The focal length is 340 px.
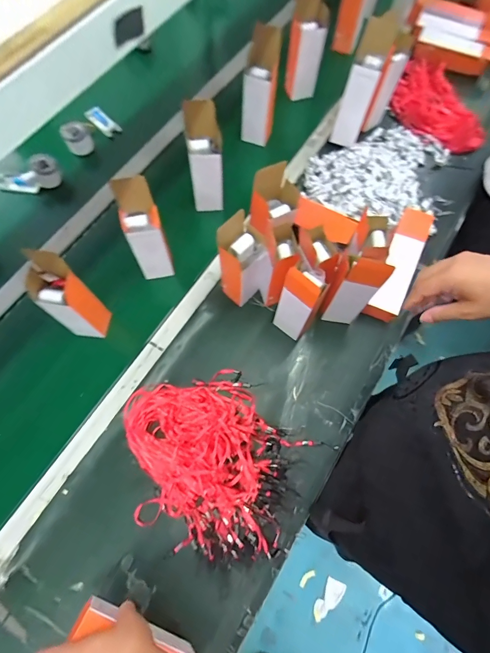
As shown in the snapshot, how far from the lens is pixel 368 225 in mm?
622

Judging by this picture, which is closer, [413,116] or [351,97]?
[351,97]

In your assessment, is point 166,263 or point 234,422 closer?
point 234,422

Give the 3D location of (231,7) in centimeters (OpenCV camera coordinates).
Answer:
(-5.4, -124.8, 133.8)

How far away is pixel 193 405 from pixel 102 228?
48.6 cm

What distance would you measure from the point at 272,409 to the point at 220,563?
0.28 metres

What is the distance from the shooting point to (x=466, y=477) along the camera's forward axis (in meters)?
0.30

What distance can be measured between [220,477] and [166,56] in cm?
168.2

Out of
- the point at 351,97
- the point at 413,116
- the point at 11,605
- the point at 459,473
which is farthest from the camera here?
the point at 413,116

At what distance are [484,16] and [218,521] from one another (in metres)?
1.47

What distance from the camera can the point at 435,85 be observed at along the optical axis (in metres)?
0.98

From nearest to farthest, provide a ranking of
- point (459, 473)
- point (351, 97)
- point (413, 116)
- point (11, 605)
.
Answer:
point (459, 473) < point (11, 605) < point (351, 97) < point (413, 116)

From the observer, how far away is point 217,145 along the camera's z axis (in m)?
0.70

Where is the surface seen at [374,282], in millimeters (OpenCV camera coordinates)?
(217, -73, 573)

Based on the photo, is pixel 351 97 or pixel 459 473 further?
pixel 351 97

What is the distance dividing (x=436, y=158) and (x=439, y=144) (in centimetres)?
4.0

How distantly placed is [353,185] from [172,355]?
1.899 feet

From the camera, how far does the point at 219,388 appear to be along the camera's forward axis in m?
0.70

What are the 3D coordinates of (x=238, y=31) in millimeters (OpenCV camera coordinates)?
(-29, -1237, 1430)

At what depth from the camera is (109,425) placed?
2.211ft

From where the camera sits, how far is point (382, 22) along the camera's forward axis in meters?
0.74

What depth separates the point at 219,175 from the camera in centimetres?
74.8

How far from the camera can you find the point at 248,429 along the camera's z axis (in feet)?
2.16
